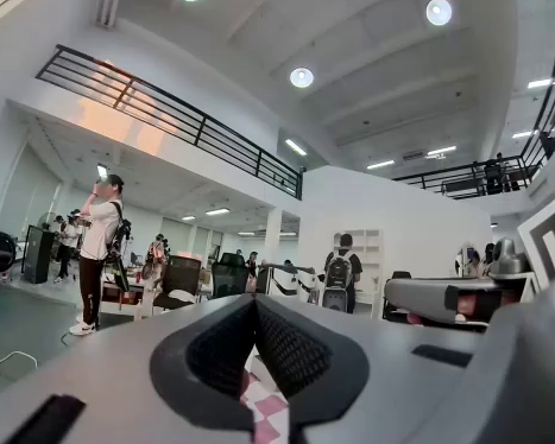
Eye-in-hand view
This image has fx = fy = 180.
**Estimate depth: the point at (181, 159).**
About 2.512 meters

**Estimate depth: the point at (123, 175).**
About 3.342 meters

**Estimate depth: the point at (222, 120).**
About 3.392 meters

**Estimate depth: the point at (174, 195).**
About 4.366 meters

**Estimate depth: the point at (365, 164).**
About 7.509 meters

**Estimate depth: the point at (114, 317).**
About 1.632 meters

